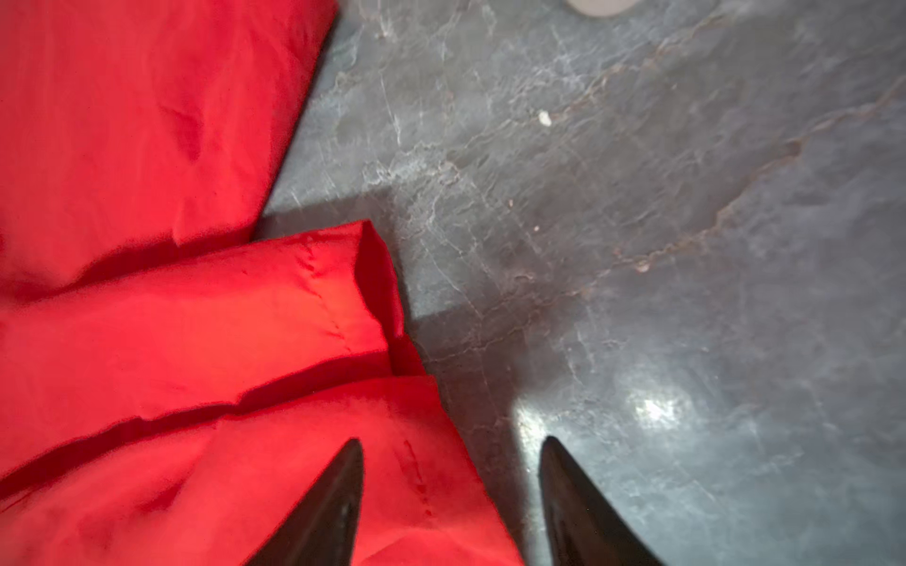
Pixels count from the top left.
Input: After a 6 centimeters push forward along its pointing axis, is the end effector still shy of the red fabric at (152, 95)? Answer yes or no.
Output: Yes
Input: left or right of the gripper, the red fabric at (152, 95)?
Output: Pretty sure it's left.
